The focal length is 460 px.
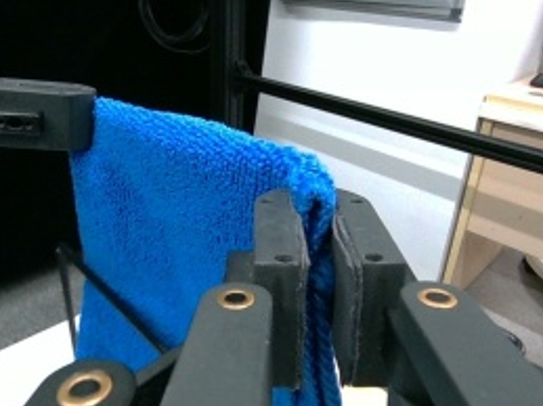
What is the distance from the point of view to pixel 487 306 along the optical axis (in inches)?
61.55

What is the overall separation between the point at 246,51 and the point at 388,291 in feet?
4.908

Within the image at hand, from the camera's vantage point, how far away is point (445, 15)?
3.863 feet

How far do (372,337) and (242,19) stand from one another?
1434mm

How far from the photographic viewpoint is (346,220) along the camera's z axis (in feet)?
0.311

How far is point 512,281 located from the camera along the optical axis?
1697mm

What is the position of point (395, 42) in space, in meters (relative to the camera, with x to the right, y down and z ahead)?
(0.356, -0.463, 1.307)

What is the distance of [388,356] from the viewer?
79 millimetres

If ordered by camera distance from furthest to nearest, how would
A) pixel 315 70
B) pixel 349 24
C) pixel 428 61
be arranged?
pixel 315 70
pixel 349 24
pixel 428 61

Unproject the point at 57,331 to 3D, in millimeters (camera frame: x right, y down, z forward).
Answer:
(-252, 152, 534)

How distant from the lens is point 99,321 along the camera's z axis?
0.743 ft

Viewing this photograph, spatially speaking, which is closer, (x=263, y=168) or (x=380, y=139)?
(x=263, y=168)

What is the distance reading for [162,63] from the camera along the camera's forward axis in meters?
1.457

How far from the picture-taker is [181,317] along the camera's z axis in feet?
0.592

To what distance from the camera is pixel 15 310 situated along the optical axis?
1.454 m

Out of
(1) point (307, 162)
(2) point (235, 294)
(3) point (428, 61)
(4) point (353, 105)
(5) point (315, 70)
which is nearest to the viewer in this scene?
(2) point (235, 294)

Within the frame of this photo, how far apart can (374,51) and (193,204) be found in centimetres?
132.3

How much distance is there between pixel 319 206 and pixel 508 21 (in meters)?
1.323

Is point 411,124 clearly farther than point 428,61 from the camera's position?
No

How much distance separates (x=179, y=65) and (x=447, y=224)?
993 mm

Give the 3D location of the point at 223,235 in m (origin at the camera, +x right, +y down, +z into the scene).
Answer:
(-0.016, 0.011, 0.149)

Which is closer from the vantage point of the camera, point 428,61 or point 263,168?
point 263,168
